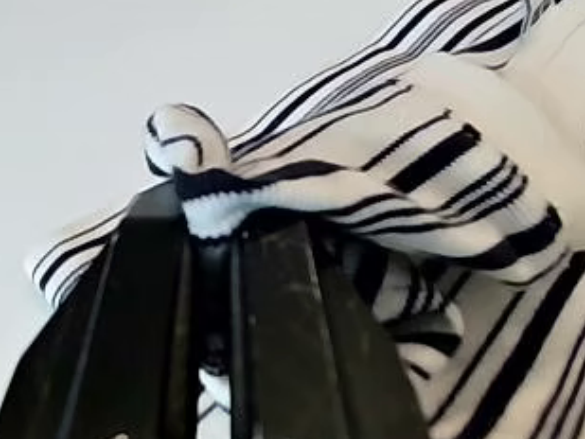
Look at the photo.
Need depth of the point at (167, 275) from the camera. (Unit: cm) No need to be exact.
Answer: Approx. 7 cm
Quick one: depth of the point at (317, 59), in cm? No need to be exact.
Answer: Approx. 22 cm
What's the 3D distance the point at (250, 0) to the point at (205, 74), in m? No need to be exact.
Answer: Approx. 0.06 m
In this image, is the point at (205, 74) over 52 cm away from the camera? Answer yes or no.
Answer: No
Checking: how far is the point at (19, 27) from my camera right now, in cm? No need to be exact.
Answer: Approx. 27 cm
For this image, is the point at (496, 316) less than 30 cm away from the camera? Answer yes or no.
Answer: Yes
